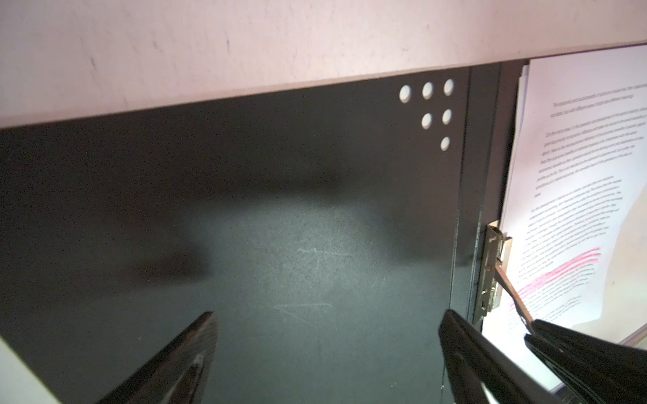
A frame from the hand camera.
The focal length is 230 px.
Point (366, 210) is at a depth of 13.1 cm.
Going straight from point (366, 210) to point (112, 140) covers 11.5 cm.
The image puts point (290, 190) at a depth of 11.1 cm.
